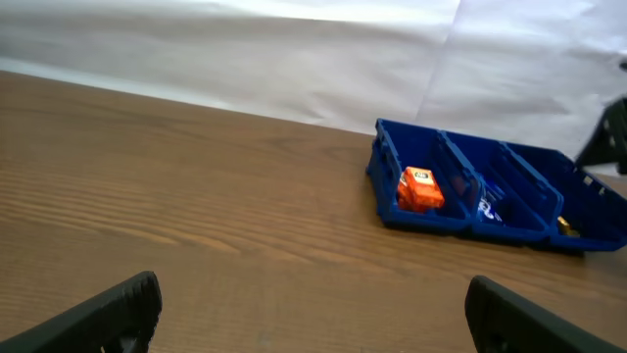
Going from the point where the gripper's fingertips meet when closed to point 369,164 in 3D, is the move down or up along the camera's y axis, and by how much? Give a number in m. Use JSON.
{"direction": "up", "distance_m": 0.056}

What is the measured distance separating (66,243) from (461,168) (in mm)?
428

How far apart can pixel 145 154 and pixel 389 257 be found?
34.2 centimetres

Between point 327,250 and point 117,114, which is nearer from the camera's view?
point 327,250

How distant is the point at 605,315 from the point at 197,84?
0.65 m

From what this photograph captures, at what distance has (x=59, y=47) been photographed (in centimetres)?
55.2

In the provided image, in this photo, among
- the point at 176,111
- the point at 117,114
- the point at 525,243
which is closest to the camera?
the point at 525,243

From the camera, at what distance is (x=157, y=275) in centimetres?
27.7

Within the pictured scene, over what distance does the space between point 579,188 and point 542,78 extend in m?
0.22

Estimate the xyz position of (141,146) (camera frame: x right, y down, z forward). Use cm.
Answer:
(-23.1, -4.3, 44.3)

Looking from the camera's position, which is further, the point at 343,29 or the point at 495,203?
the point at 343,29

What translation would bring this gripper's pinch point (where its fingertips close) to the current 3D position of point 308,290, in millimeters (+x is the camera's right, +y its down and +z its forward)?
(1, 69, 196)

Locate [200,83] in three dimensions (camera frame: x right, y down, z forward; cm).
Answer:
(-19.2, -16.9, 57.2)

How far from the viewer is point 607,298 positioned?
357 mm

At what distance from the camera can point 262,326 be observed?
0.840ft

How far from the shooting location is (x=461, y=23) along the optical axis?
50.0 cm

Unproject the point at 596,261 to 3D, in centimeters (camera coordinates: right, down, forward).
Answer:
(37.8, 10.9, 41.1)

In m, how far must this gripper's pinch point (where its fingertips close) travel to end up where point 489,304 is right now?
0.05

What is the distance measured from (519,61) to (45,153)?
0.72 metres

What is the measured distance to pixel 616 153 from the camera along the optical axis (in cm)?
32.3

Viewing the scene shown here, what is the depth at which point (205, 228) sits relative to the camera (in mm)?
335

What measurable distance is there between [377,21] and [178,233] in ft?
1.41

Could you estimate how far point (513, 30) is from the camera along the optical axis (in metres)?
0.50

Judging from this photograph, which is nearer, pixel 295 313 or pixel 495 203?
pixel 295 313

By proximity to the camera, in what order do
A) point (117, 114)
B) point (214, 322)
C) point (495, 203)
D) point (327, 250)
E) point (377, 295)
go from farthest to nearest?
point (117, 114) > point (495, 203) > point (327, 250) > point (377, 295) > point (214, 322)

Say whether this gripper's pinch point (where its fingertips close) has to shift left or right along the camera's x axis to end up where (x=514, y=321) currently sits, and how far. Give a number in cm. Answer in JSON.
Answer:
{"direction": "right", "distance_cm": 4.6}

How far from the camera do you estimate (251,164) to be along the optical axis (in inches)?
17.97
